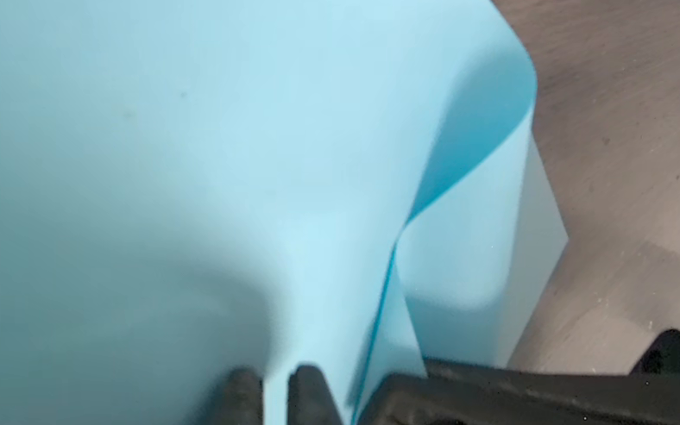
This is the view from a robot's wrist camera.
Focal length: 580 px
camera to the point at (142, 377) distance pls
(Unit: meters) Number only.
0.086

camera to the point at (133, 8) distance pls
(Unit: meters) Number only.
0.062

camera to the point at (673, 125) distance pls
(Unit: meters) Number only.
0.265

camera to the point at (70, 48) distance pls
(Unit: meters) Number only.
0.058

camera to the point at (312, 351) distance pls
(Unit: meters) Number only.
0.113

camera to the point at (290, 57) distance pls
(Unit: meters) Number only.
0.083

